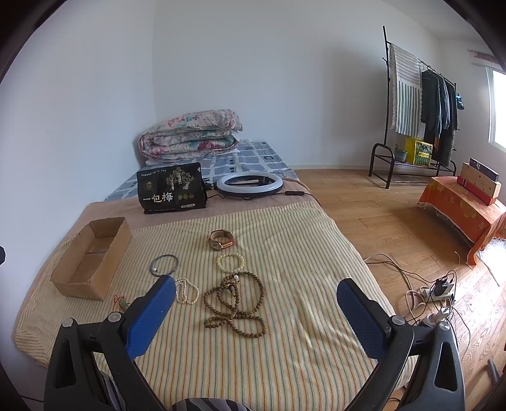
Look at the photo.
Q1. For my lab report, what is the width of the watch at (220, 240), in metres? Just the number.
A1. 0.065

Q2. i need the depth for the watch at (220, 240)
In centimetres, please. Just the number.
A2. 47.5

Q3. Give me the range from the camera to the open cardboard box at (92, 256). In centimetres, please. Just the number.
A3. 41.2

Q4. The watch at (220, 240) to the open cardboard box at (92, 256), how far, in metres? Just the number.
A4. 0.396

